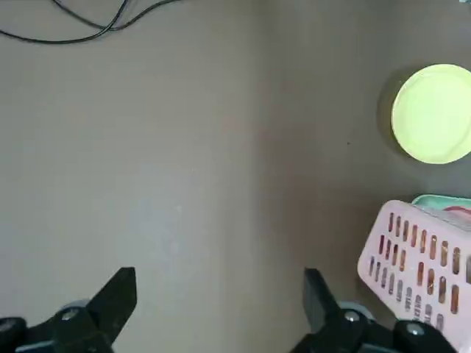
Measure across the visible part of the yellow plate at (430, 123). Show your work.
Physical size: about 18.1 cm
Edge pixels: (431, 66), (431, 162)
Size in the image = 162 - 66 = 96 px
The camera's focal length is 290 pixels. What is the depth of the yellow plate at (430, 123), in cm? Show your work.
Depth = focal length * physical size / size in the image = 290 * 18.1 / 96 = 54.7 cm
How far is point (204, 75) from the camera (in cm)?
53.7
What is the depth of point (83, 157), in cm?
54.7
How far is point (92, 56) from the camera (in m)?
0.530
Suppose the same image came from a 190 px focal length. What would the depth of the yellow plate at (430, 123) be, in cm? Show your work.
Depth = focal length * physical size / size in the image = 190 * 18.1 / 96 = 35.8 cm
